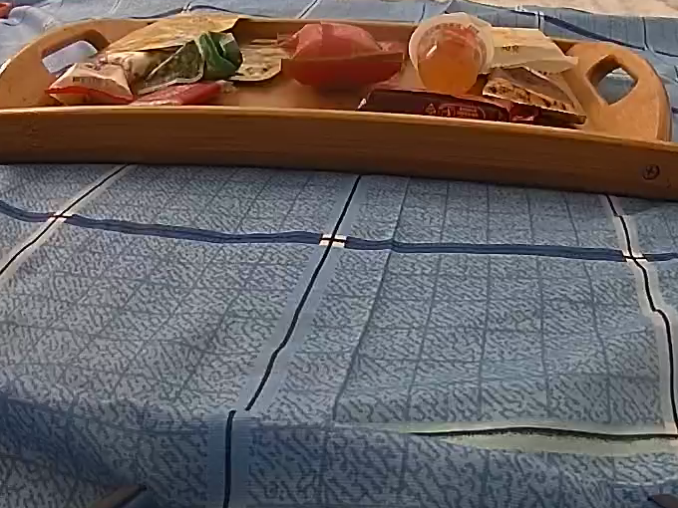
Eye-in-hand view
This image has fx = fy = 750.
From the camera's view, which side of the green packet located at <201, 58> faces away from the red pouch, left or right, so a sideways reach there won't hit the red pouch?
left

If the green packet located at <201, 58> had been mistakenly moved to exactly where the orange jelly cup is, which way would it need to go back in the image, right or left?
left

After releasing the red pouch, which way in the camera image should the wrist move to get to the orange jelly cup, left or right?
right

